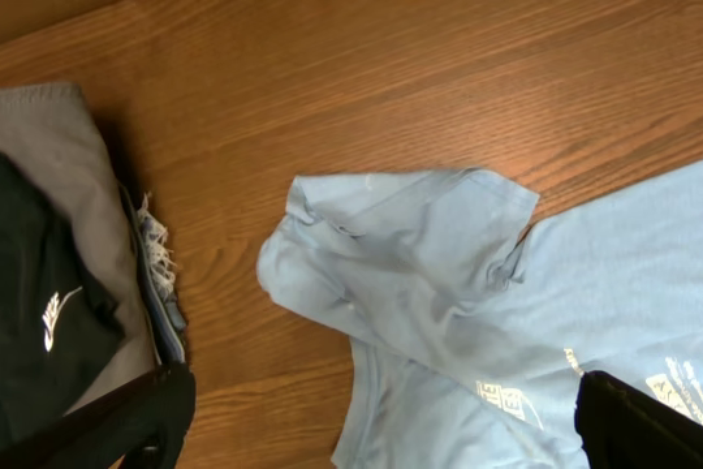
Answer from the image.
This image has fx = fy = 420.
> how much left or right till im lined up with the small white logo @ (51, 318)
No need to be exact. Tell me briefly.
Looks like 226mm left.
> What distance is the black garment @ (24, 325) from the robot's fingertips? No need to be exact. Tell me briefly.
The fingertips are 313mm from the black garment @ (24, 325).
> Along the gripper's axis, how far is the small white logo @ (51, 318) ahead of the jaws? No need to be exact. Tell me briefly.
Estimated 157mm.
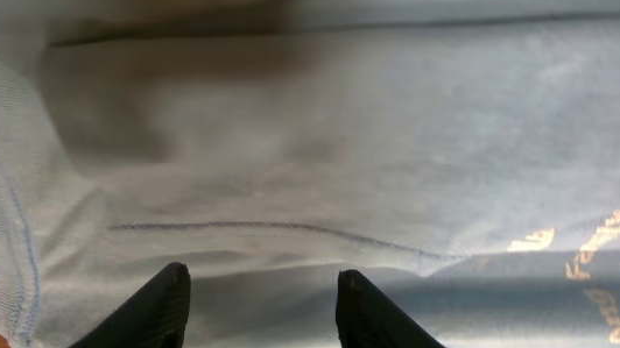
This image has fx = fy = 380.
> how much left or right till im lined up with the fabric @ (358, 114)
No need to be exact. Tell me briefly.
Looks like 28mm right.
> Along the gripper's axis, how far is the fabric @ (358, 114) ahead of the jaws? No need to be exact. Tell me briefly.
Estimated 32mm.
